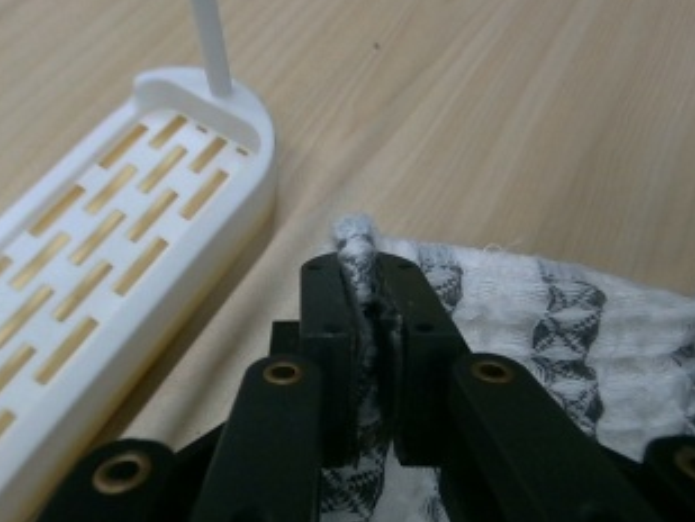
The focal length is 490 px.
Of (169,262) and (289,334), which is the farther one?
(169,262)

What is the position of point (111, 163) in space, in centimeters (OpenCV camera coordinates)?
(-8.1, -3.3, 16.1)

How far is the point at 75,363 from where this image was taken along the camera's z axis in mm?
121

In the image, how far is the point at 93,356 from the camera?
0.401ft

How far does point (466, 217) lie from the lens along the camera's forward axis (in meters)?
0.176

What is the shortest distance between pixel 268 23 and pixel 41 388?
0.554ft

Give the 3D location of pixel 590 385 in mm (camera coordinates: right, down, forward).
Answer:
(63, 32, 131)

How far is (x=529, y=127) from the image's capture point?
7.69 inches

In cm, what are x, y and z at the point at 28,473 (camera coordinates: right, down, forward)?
(-7.7, 5.2, 11.3)

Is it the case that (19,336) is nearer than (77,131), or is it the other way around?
(19,336)

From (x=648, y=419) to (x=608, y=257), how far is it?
0.195 feet

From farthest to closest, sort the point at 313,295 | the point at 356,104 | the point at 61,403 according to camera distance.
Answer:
the point at 356,104 > the point at 61,403 > the point at 313,295

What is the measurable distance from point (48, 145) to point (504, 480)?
190 mm

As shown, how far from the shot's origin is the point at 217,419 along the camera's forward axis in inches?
5.52

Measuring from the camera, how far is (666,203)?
0.605 ft

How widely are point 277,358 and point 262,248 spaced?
9.5cm

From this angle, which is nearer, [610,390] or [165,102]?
[610,390]

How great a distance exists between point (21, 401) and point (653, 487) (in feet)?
0.462

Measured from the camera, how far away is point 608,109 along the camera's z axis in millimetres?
202

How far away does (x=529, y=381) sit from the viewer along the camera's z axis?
0.069 metres

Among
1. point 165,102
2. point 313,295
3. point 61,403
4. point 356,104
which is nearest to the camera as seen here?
point 313,295

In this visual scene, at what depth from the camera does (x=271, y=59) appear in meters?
0.202

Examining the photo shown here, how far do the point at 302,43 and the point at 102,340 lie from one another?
0.147 meters
